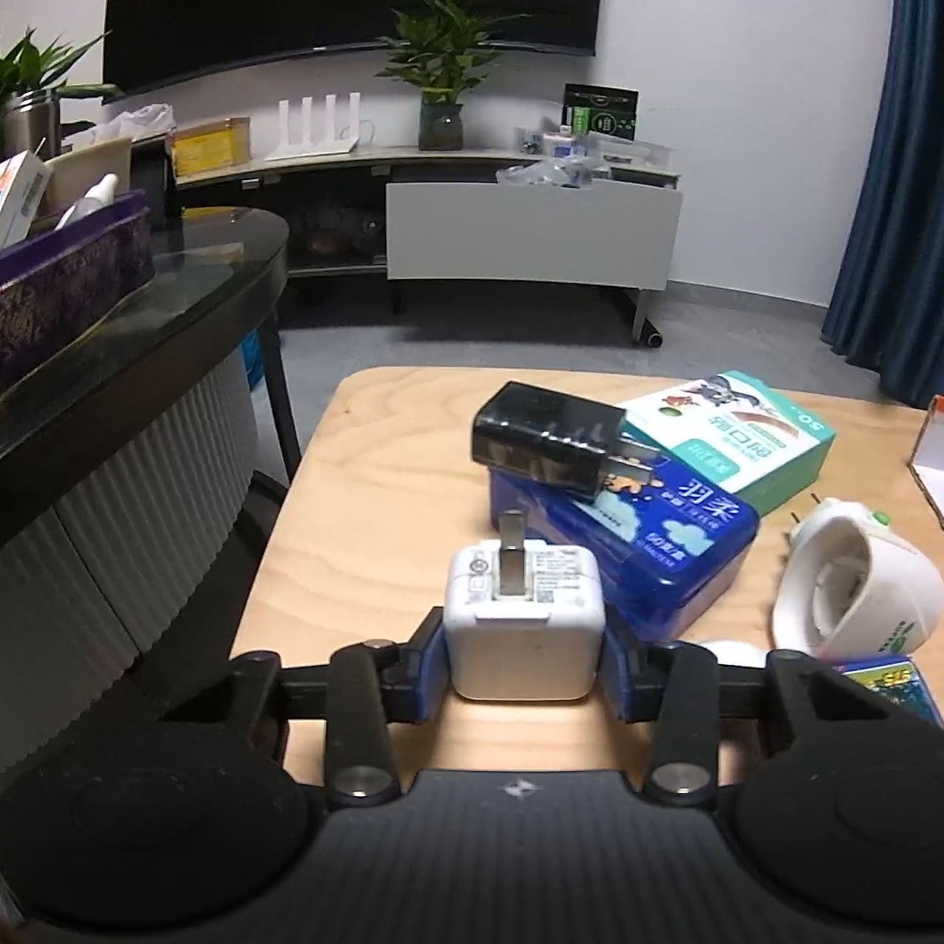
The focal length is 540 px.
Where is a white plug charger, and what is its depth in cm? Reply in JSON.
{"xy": [526, 618], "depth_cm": 11.9}
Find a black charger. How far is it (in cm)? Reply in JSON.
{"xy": [551, 443], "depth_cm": 17.7}
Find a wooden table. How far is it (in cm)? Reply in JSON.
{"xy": [380, 508], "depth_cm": 22.7}
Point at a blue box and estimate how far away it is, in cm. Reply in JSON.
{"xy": [671, 560], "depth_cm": 16.4}
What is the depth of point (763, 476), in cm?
21.5
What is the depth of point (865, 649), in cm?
14.7
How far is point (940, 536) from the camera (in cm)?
24.0
